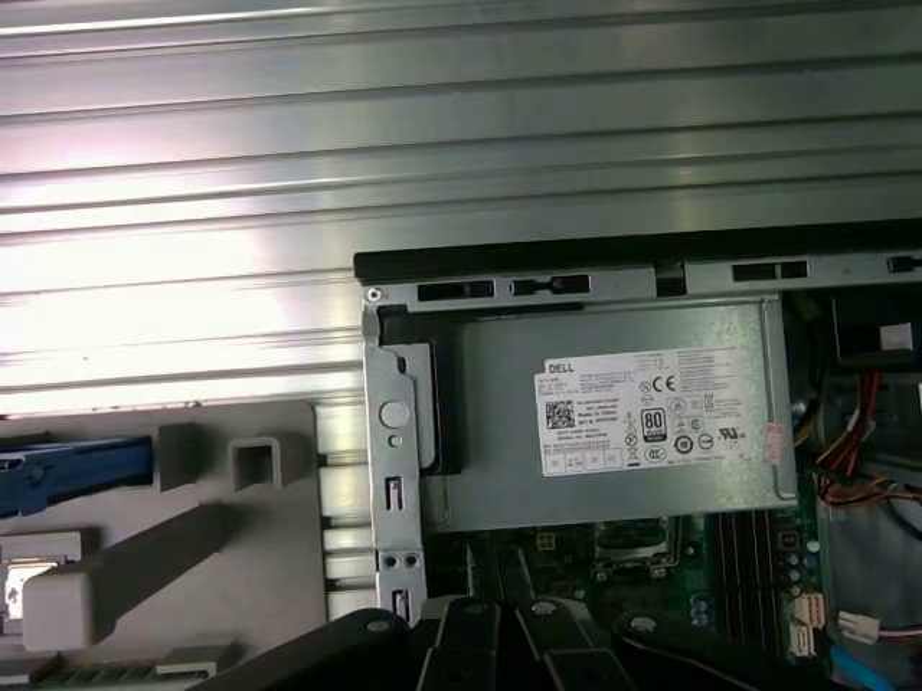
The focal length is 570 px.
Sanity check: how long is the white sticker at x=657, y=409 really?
About 7.7 cm.
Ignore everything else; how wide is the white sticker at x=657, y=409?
About 4.2 cm.
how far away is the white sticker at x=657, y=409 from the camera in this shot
About 20.8 cm.
